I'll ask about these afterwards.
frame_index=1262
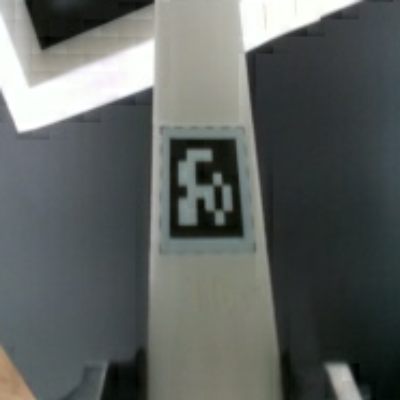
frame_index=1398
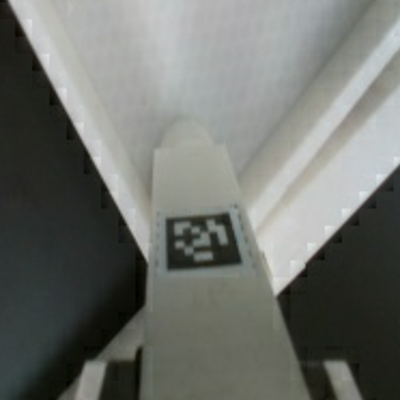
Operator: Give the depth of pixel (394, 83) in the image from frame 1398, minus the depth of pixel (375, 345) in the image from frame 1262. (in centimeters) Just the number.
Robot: -28.9
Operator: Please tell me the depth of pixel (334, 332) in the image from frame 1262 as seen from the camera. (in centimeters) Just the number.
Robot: 43.2
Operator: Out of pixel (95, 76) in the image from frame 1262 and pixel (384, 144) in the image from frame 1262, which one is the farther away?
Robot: pixel (384, 144) in the image from frame 1262
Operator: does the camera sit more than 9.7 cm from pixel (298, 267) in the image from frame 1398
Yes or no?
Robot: Yes.
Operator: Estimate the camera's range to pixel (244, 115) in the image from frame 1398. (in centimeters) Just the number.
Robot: 17.7
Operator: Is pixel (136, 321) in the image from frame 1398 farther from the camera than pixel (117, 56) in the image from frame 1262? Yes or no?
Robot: No.
